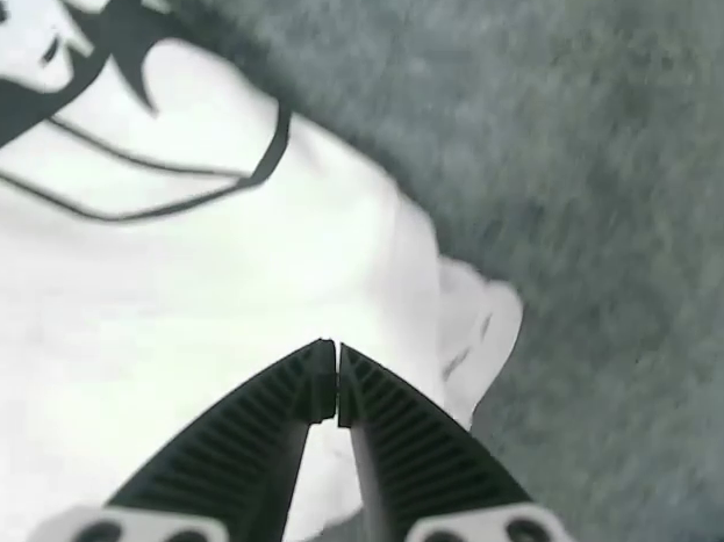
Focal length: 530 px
camera depth of the surface at 656,424	219 mm
camera depth of the shirt at 221,282	172 mm
camera depth of the sleeve at 489,329	196 mm
camera depth of the surface at 604,41	180 mm
camera depth of the surface at 407,525	78 mm
camera depth of the surface at 79,293	173 mm
3D dist the shirt at 221,282 to the sleeve at 489,329	98 mm
camera depth of the surface at 163,334	177 mm
